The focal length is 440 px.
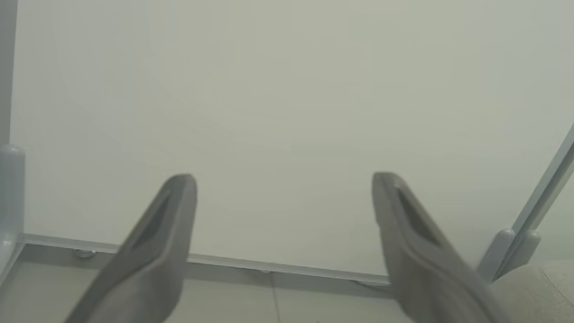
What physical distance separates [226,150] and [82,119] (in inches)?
8.87

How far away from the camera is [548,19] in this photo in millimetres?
723

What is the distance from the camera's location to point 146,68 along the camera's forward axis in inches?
25.47

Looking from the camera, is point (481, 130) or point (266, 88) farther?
point (481, 130)

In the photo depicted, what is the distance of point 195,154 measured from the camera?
73.0cm

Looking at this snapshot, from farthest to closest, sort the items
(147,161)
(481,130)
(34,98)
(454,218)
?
(454,218) → (481,130) → (147,161) → (34,98)

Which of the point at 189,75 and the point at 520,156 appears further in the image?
the point at 520,156

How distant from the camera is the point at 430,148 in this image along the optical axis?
80.6 cm

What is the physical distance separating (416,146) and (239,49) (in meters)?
0.36

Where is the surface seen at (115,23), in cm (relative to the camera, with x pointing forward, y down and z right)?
(61.0, -19.3, -23.7)

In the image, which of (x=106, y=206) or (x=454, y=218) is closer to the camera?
(x=106, y=206)

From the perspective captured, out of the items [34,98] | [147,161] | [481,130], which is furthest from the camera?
[481,130]

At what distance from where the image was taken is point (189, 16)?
623 millimetres

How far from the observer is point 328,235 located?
86.4 cm

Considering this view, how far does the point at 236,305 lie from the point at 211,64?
1.534ft

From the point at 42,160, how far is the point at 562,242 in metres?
1.08

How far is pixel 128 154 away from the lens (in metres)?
0.71

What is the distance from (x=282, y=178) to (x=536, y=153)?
19.99 inches

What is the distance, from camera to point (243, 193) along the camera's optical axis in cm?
78.3

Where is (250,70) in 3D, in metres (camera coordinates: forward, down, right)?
(0.677, -0.140, -0.055)

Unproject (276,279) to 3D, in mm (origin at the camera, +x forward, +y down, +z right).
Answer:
(960, 255, -21)

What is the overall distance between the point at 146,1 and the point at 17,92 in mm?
233

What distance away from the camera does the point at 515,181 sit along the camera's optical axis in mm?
884
